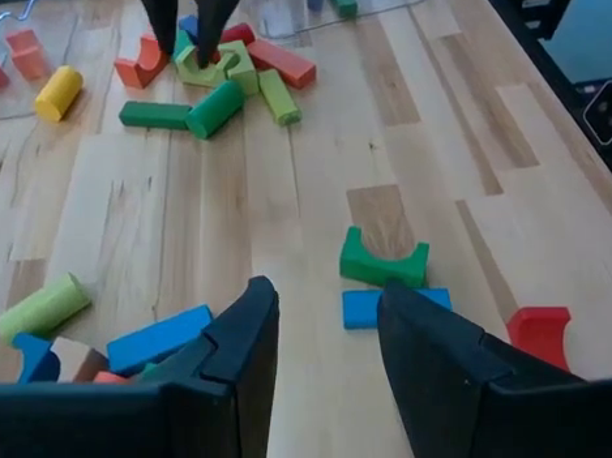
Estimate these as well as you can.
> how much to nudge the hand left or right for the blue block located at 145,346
11.1 cm to the left
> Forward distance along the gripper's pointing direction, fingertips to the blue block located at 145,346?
15.5 cm
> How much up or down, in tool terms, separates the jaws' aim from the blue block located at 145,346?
12.6 cm down
